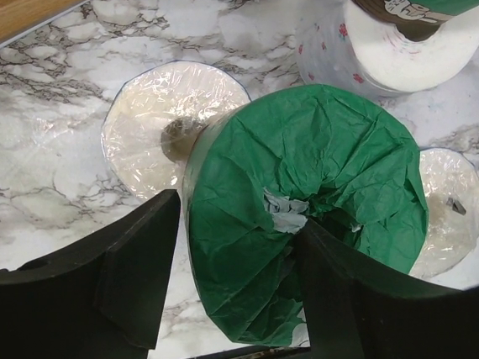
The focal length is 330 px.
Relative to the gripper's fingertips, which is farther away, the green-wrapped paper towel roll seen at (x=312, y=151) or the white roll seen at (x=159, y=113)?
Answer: The white roll
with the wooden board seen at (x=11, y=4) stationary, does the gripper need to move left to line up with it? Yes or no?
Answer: Yes
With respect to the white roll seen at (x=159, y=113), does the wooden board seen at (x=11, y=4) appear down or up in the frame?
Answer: Up
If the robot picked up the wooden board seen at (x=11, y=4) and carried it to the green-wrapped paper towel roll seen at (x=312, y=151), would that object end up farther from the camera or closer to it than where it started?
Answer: Closer
